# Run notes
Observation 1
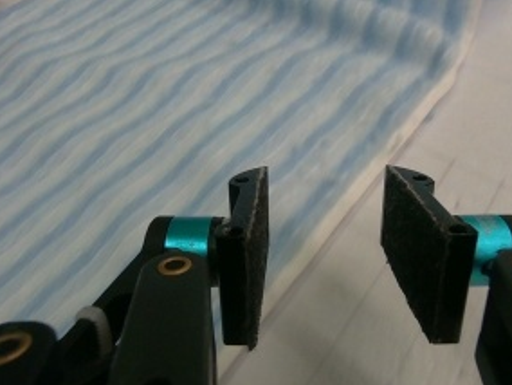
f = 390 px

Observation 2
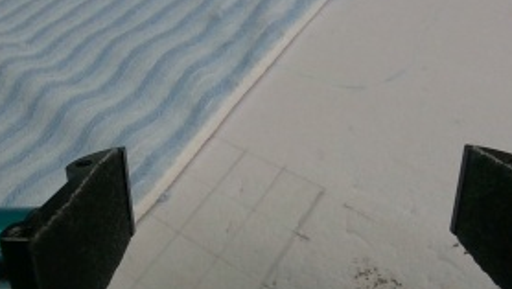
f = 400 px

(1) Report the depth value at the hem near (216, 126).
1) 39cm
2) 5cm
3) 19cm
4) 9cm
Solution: 3
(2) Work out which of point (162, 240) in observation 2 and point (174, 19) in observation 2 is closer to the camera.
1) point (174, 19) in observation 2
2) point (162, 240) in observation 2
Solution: 2
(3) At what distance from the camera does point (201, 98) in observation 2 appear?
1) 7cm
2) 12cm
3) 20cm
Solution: 3
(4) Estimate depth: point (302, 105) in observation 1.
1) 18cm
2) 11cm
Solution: 1
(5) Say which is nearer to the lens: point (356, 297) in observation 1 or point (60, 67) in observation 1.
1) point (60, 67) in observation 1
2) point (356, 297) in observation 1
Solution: 2
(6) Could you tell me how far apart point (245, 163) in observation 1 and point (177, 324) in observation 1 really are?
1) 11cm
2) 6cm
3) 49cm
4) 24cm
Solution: 1
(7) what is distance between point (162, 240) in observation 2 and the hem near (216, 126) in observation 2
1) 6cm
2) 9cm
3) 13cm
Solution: 1
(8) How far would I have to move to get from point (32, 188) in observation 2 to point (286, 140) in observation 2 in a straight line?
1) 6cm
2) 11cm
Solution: 2
